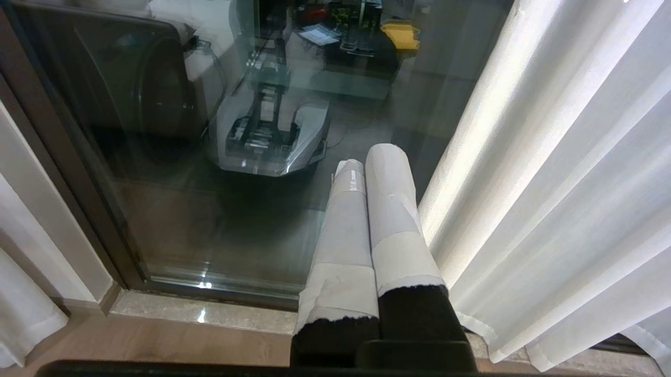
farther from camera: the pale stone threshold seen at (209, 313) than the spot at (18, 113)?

yes

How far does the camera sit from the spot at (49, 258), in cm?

Its depth is about 88.4 cm.

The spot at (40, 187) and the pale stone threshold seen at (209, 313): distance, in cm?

Looks like 55.5 cm.

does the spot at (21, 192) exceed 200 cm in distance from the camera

no

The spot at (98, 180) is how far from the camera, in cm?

Depth: 82.1 cm.

